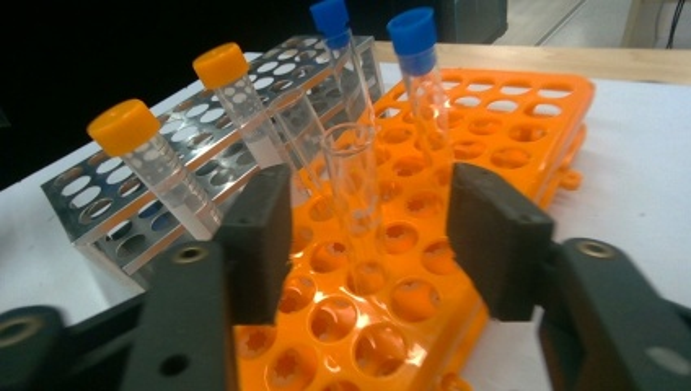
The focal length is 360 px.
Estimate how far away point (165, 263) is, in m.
0.072
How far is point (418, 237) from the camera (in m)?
0.154
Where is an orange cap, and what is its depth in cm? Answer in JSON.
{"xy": [123, 127], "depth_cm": 12.0}
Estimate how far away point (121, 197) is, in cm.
19.8
